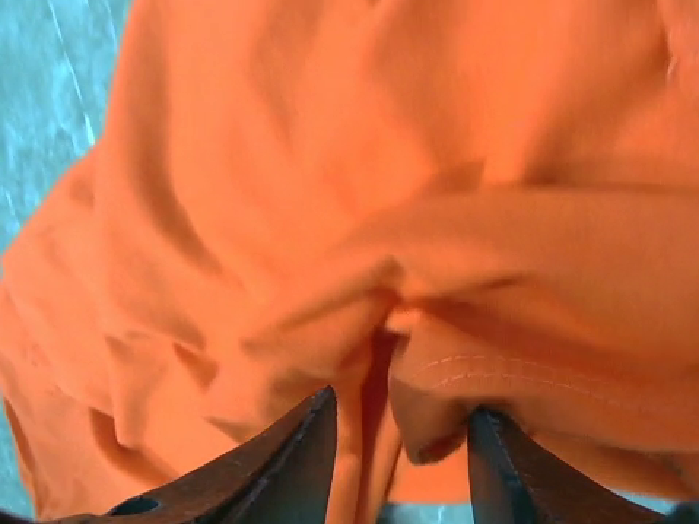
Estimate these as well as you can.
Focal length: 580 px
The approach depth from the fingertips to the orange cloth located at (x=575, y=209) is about 2.6 centimeters.
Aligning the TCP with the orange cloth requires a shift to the right.
